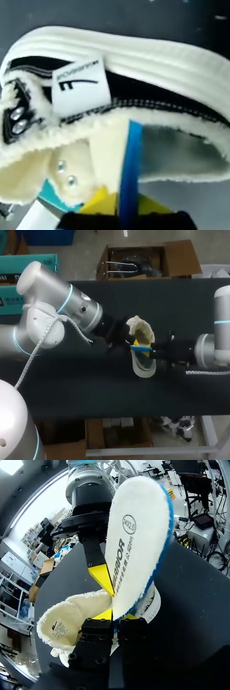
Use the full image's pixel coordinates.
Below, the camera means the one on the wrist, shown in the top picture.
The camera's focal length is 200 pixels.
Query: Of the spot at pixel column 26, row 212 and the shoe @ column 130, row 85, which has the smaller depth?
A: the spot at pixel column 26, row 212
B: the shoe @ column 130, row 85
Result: B: the shoe @ column 130, row 85
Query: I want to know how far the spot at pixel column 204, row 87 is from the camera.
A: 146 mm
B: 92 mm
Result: B: 92 mm
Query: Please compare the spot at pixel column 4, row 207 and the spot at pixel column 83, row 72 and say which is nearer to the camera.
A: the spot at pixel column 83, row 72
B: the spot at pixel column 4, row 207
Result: A: the spot at pixel column 83, row 72
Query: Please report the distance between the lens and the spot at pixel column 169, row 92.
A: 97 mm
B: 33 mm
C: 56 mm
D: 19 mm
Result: A: 97 mm
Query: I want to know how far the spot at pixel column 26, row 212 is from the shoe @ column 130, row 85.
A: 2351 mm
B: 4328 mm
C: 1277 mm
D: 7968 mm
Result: B: 4328 mm
